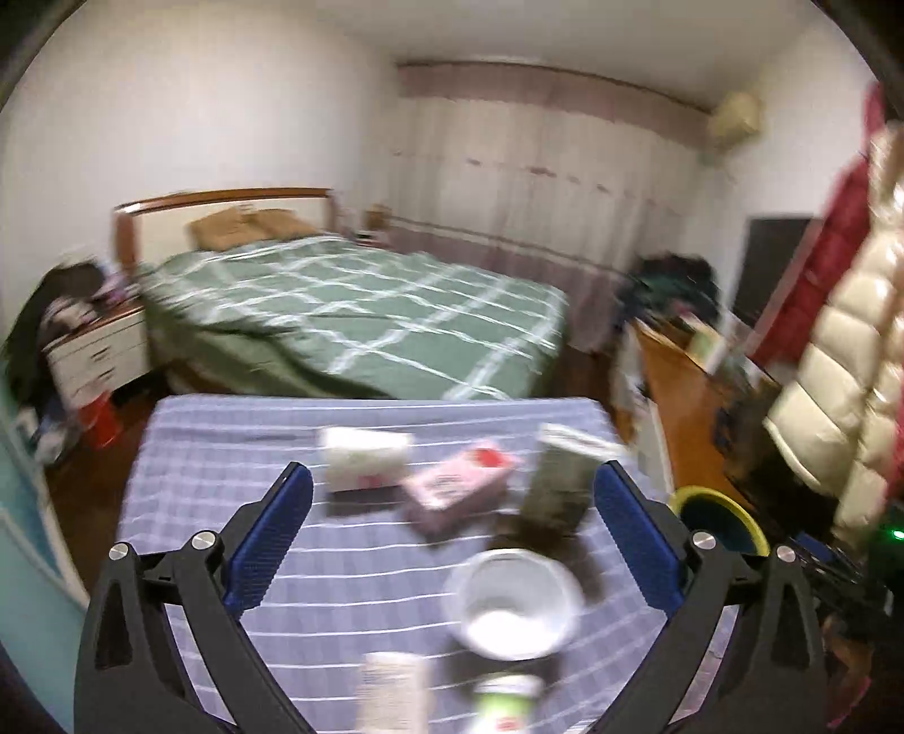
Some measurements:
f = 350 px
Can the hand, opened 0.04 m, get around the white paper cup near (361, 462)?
no
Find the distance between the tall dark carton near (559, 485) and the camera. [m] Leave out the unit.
0.296
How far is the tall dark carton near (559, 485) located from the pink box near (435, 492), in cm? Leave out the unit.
11.5
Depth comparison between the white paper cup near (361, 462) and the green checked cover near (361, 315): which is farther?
green checked cover
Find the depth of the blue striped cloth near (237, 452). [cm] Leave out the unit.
34.4
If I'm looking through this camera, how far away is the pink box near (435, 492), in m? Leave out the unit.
0.314
